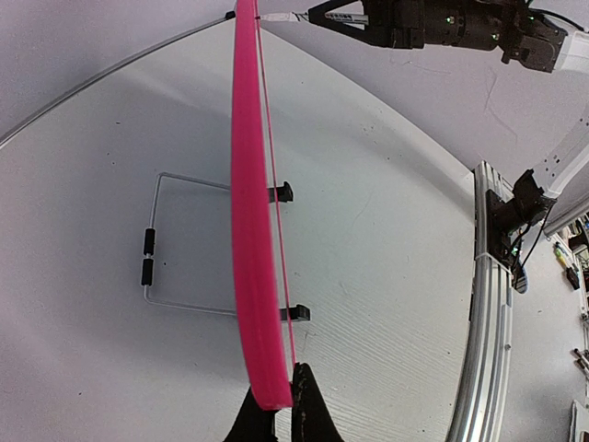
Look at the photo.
From this vantage point, how far off is pixel (x=282, y=71)?
[a] 273 millimeters [b] 128 millimeters [c] 585 millimeters [d] 1252 millimeters
Answer:
c
Looking at this photo, what's the depth of pixel (x=518, y=160)?
[a] 633 millimeters [b] 1225 millimeters
Answer:
a
Camera distance of pixel (x=514, y=134)?
[a] 400 millimeters [b] 892 millimeters [c] 597 millimeters
Answer:
c
What's the camera's distance to pixel (x=554, y=183)?
[a] 799 millimeters [b] 421 millimeters [c] 1513 millimeters [d] 2868 millimeters
Answer:
b
From this vantage point, how far off is pixel (x=451, y=425)?
[a] 319 millimeters [b] 149 millimeters
Answer:
a
Estimate the camera's range to pixel (x=469, y=288).
[a] 463 millimeters [b] 277 millimeters
Answer:
a
Compute the depth of pixel (x=34, y=180) in camera coordinates.
[a] 290 millimeters [b] 194 millimeters [c] 130 millimeters
Answer:
a
